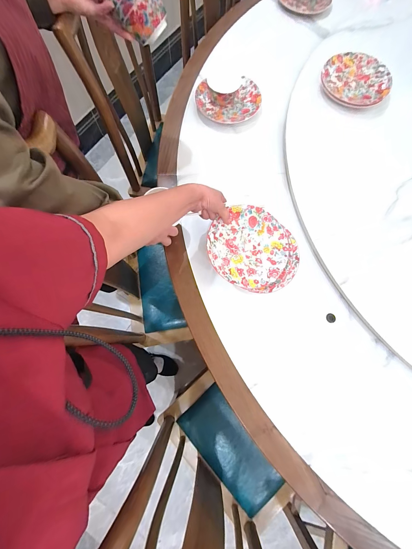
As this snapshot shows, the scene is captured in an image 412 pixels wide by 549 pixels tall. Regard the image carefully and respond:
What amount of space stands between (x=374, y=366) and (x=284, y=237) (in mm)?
370

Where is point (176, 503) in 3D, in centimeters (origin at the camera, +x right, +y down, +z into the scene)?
(-13.1, 101.3, 105.7)

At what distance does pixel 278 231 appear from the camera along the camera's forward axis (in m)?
0.605

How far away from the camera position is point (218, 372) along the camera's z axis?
547mm

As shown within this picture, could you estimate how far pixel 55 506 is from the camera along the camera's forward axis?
0.197 m

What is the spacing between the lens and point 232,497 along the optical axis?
73.8 centimetres

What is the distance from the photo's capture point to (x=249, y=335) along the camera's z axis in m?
0.578

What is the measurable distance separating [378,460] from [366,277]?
403 millimetres

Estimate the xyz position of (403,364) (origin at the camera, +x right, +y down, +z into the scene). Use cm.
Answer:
(46.6, 21.2, 56.3)

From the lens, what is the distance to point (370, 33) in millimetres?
821

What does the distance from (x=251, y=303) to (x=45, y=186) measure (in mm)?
465

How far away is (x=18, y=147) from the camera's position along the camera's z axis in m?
0.276

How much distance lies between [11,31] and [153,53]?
156.9 cm

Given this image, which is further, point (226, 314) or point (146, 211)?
point (226, 314)

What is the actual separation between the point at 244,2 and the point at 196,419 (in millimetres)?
1456

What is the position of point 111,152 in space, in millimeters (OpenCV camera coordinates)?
(-601, -774, 1520)

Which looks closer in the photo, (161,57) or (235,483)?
(235,483)

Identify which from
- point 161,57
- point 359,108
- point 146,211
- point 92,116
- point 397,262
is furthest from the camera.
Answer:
point 161,57

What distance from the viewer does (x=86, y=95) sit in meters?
1.320

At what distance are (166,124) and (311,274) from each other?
0.604m

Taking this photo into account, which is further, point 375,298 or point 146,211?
point 375,298

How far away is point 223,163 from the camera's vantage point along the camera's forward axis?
2.395 ft

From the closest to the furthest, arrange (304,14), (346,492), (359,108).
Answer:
(346,492) → (359,108) → (304,14)
